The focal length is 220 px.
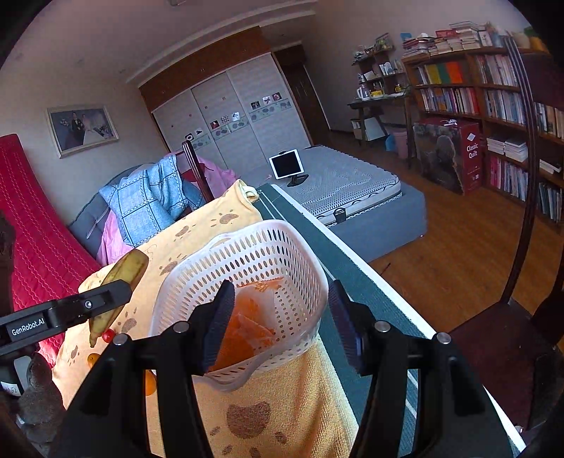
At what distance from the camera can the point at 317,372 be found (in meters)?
0.147

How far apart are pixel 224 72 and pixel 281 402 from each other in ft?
13.064

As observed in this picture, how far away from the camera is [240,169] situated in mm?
3630

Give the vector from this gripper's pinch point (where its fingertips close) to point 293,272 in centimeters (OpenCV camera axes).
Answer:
(1.4, 0.8, 10.4)

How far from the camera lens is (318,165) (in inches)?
65.25

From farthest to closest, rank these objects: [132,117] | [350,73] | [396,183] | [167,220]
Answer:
[350,73]
[132,117]
[396,183]
[167,220]

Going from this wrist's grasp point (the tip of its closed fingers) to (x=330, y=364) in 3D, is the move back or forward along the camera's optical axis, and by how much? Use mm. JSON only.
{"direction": "forward", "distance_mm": 23}

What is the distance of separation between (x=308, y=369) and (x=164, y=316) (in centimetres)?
14.9

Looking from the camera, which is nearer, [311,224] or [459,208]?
[311,224]

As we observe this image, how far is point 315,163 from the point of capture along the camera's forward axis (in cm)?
172.6

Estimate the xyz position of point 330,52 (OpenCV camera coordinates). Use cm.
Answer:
(90.1, -312.1, 275.3)

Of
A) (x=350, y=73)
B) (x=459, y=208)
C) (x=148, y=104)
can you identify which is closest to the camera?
(x=459, y=208)

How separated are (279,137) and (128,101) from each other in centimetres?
266.2

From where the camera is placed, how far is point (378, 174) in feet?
3.662

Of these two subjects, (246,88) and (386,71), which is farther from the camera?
(246,88)

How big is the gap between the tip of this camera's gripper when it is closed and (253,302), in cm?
7.3

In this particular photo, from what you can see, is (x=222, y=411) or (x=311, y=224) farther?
(x=311, y=224)

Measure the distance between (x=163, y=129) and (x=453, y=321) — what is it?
431.8 centimetres

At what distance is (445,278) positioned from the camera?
797 mm

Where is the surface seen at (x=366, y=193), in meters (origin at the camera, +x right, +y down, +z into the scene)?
(0.437, -0.187, 1.017)

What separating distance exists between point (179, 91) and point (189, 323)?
13.276 ft

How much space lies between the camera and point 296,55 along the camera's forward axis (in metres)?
3.794

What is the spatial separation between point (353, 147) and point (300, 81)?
108.65 inches

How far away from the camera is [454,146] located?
104.8 centimetres

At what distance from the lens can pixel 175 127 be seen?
3.163 metres

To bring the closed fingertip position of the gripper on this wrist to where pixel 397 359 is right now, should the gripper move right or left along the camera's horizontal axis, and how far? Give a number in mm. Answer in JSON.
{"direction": "right", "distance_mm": 38}

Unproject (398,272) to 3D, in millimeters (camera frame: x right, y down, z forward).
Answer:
(613, 211, 980)
